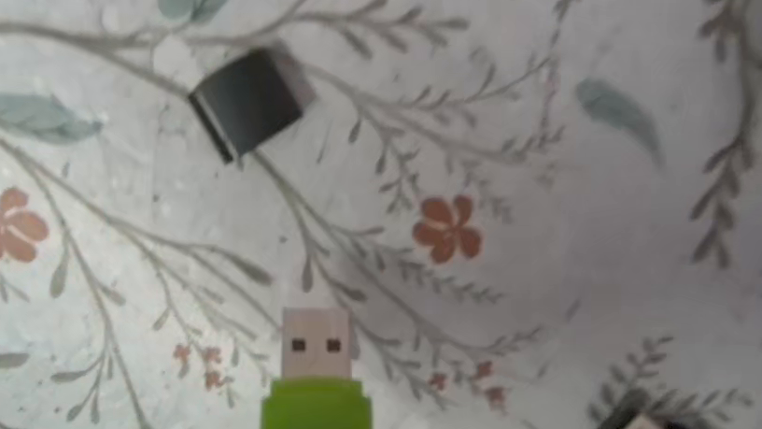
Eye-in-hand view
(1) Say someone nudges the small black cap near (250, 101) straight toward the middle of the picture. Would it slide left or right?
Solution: right
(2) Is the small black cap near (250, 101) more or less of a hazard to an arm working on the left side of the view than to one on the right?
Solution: more
